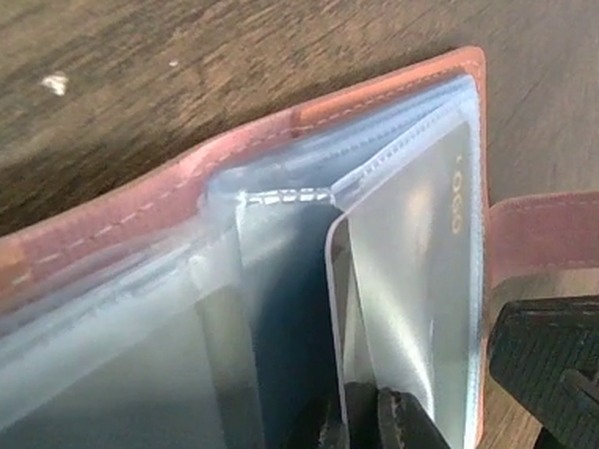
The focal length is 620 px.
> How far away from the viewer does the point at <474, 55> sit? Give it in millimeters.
That's 125 mm.
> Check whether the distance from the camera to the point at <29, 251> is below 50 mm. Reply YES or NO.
NO
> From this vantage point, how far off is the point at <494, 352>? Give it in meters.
Its depth is about 0.129 m.
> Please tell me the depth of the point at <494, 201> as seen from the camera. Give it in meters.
Its depth is about 0.150 m.
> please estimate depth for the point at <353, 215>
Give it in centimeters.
The camera is 9.0 cm from the point at <353, 215>.
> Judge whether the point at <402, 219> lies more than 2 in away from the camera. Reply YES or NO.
YES
